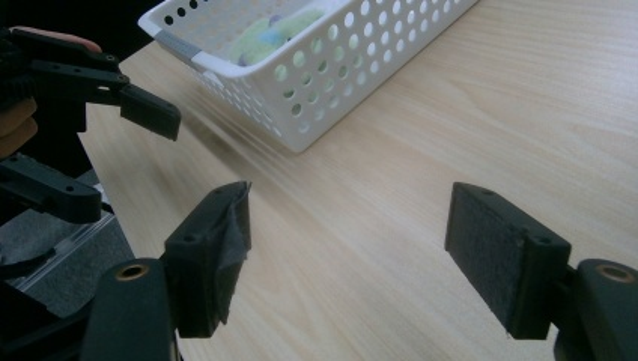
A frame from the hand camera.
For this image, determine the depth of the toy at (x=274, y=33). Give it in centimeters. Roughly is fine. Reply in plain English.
Along the camera's viewing axis, the toy at (x=274, y=33) is 27 centimeters out.
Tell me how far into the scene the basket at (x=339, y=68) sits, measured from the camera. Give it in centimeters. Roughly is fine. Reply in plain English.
The distance between the lens and the basket at (x=339, y=68) is 23 centimeters.
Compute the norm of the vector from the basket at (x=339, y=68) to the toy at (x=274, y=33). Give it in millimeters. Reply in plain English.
The direct distance between the basket at (x=339, y=68) and the toy at (x=274, y=33) works out to 84 millimeters.
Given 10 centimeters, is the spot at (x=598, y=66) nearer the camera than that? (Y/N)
N
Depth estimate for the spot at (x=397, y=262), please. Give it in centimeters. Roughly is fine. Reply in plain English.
From where the picture was taken, the spot at (x=397, y=262) is about 18 centimeters away.
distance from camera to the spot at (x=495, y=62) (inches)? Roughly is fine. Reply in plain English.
From the lens, the spot at (x=495, y=62) is about 10 inches away.
